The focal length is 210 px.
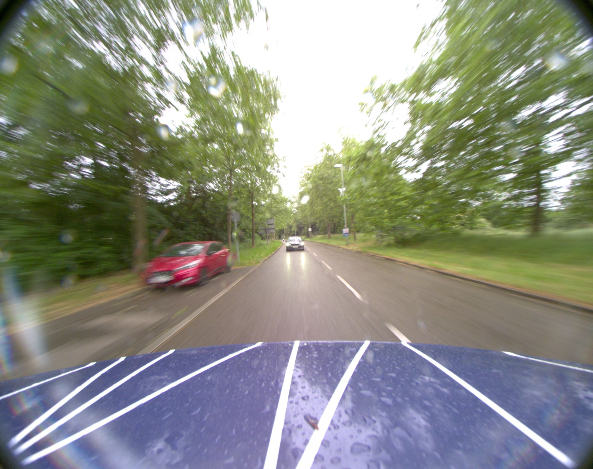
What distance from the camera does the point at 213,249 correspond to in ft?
26.3

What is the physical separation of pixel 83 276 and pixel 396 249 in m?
16.1

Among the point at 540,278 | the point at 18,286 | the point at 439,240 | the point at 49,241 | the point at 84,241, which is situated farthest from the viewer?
the point at 439,240

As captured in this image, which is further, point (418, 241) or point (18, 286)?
point (418, 241)

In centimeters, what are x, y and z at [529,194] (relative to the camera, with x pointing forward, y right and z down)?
(1208, 1348, -245)

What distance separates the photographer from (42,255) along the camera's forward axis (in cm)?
756

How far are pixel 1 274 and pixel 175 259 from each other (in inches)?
179

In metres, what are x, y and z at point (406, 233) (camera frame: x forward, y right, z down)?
(16.08, 8.41, -0.27)

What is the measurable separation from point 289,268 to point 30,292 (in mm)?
9064

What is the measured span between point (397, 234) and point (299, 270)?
984 cm

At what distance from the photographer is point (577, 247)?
257 inches

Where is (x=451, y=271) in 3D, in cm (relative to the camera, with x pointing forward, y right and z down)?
(702, 518, 118)

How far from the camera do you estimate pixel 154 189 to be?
57.3 feet

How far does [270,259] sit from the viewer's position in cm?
1539

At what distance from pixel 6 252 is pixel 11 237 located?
0.67 metres

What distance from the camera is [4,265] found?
6363mm

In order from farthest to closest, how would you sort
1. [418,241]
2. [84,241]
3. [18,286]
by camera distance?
[418,241] → [84,241] → [18,286]

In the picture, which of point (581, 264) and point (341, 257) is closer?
point (581, 264)

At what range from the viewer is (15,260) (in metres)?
6.65

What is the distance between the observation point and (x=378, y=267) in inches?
369

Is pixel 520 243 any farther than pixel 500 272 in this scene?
Yes

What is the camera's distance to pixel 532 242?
7.50 meters

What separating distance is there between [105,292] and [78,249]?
417cm
